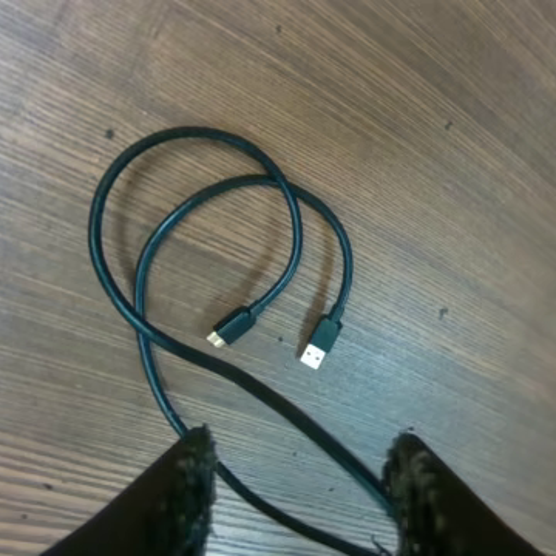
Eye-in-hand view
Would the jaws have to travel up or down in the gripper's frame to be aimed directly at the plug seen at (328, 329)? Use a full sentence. In the tool frame, pointing straight at the plug seen at (328, 329) requires the gripper to move down.
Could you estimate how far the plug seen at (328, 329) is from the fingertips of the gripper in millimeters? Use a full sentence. The Euclidean distance from the gripper fingertips to the plug seen at (328, 329) is 207 mm.
